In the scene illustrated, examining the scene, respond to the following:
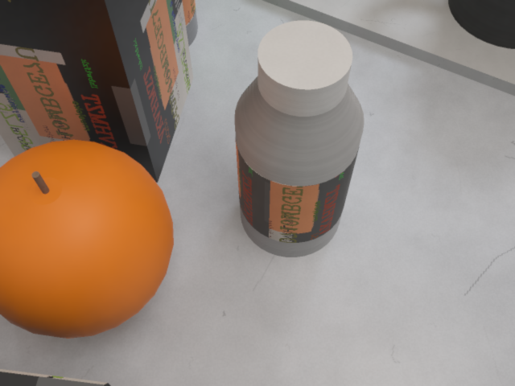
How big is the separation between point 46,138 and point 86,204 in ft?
0.28

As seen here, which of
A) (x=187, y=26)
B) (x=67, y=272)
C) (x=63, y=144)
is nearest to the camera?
(x=67, y=272)

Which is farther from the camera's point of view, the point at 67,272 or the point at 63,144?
the point at 63,144

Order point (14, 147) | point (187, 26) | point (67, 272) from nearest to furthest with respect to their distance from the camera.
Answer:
point (67, 272)
point (14, 147)
point (187, 26)

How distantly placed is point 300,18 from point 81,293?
216 millimetres

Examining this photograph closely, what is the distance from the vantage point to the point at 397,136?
290mm

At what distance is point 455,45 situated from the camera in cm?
31.2

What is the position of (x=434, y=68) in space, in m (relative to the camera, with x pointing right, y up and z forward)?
(0.098, 0.069, 0.314)

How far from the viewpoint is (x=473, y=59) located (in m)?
0.31

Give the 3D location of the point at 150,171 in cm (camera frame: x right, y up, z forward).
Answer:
(-5.1, 1.0, 26.7)

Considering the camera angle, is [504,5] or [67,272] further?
[504,5]

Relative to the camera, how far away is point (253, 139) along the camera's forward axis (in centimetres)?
19.6

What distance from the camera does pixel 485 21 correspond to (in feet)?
1.00

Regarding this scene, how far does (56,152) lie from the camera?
20.3cm

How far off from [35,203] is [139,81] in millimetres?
66

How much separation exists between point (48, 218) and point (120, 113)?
6.2cm

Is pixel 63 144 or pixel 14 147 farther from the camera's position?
pixel 14 147

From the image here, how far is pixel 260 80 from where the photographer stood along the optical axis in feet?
0.60

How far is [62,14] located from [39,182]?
0.06m

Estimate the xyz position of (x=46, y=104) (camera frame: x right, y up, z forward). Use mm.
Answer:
(-88, 37, 237)

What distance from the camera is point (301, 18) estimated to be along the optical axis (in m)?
0.34

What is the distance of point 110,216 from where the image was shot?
192 millimetres
